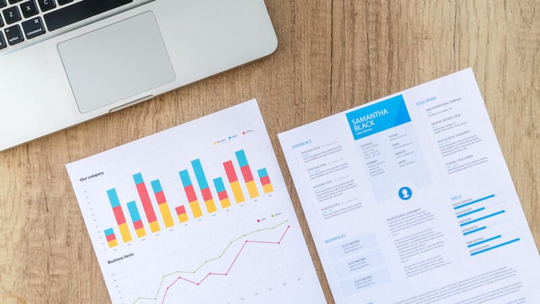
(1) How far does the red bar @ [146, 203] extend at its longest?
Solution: 42 mm
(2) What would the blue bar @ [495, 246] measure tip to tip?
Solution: 51 mm
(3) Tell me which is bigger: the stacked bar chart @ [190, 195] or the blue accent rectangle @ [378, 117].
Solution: The stacked bar chart
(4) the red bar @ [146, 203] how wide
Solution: 9 mm
